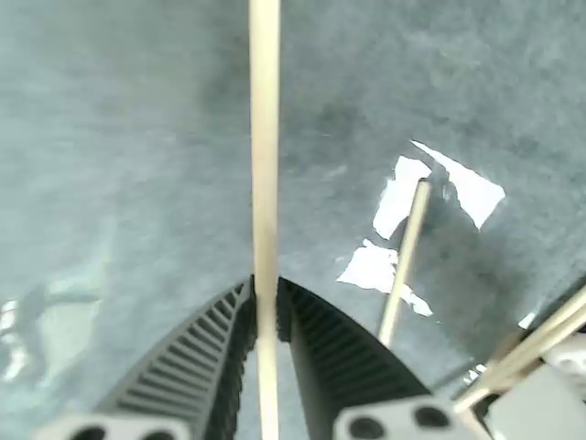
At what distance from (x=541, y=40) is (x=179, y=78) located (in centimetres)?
16.4

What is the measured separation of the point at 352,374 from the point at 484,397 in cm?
20.1

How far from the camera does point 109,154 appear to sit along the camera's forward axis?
21.8 cm

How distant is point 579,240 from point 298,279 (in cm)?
14.7

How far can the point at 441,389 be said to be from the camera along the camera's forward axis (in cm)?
25.1

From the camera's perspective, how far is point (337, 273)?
9.08 inches

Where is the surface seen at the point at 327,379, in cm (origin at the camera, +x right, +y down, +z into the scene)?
(0.8, 3.4, 8.9)

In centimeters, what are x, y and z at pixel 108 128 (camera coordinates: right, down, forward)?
(-9.4, -4.7, 21.3)

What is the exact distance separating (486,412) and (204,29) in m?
0.26

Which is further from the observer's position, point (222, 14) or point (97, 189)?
point (97, 189)

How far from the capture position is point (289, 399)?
0.26 meters

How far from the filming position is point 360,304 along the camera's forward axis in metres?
0.24

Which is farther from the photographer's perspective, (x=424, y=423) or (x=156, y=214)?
(x=156, y=214)

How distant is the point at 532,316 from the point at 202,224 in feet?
0.62

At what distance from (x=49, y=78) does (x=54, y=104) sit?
0.041 ft

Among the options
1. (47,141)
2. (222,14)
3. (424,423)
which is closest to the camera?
(424,423)

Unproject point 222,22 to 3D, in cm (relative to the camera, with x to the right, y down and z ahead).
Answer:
(-3.1, -9.0, 18.8)

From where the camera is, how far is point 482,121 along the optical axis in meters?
0.20

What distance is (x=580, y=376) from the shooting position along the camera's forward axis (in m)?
0.22

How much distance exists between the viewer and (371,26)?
184 millimetres

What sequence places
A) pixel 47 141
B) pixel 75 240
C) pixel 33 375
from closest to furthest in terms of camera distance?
pixel 47 141
pixel 75 240
pixel 33 375

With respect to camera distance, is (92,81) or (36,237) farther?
(36,237)

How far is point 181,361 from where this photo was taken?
9.1 centimetres
